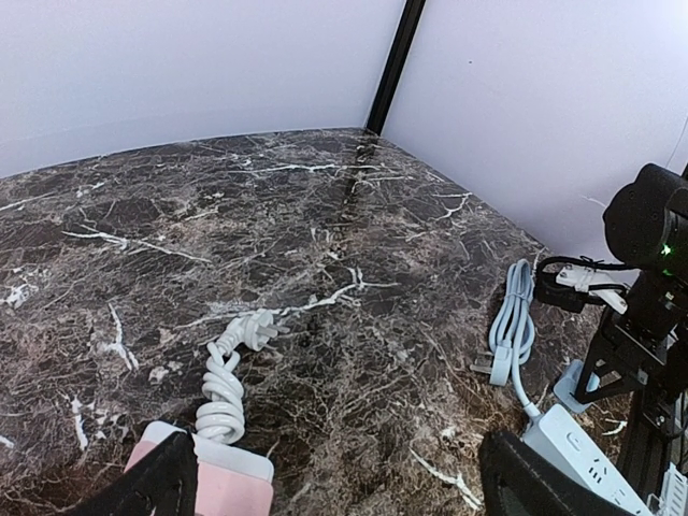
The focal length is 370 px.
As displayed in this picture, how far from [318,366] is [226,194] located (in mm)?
261

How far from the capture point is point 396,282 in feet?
1.29

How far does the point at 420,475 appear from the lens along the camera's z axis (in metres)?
0.23

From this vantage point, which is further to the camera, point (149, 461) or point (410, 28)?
point (410, 28)

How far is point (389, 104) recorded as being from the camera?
32.60 inches

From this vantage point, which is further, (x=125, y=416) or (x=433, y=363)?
(x=433, y=363)

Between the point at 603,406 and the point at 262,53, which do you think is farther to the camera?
the point at 262,53

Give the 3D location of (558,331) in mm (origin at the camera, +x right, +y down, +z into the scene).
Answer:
(280, 90, 398)

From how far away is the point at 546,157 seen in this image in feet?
1.97

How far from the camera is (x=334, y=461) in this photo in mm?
224

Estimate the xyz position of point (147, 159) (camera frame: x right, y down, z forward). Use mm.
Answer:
(-265, -141, 463)

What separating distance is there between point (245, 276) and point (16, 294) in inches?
8.74

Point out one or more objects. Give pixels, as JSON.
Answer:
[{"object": "twisted white cord", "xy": [224, 381]}]

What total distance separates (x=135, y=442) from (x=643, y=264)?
350mm

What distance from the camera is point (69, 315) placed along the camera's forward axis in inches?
9.75

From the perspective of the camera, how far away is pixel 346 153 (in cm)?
64.7

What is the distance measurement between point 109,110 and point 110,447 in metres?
0.46

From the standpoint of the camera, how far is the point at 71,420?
0.19 meters
